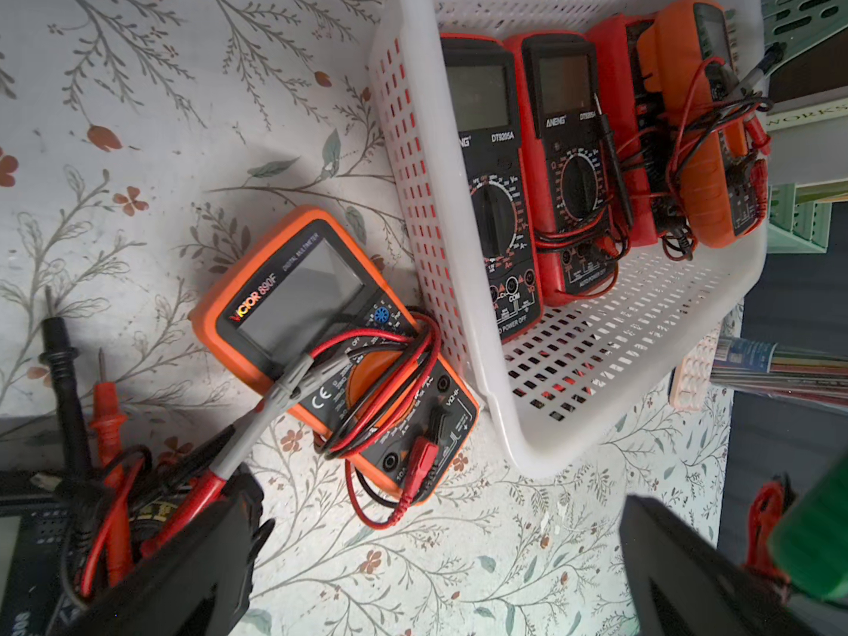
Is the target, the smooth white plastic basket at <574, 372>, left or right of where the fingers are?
Right
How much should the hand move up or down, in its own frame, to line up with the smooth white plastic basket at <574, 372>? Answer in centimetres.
Down by 7.5 cm
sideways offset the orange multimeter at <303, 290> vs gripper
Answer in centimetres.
Left by 5.9 cm
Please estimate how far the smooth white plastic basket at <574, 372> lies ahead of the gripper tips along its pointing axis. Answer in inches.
Approx. 5.9 in
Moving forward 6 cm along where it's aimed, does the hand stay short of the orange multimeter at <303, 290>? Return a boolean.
True
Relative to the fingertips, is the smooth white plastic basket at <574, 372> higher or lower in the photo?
Higher
